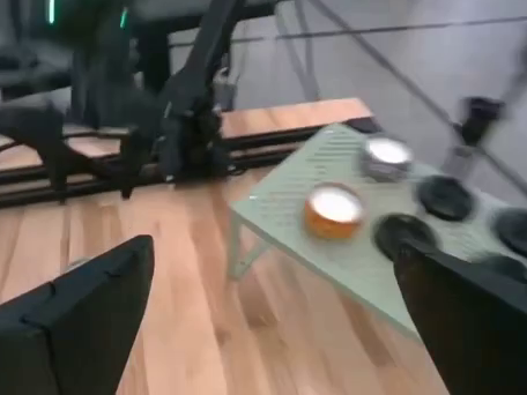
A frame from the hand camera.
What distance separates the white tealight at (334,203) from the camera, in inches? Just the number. 15.3
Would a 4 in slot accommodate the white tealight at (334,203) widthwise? yep
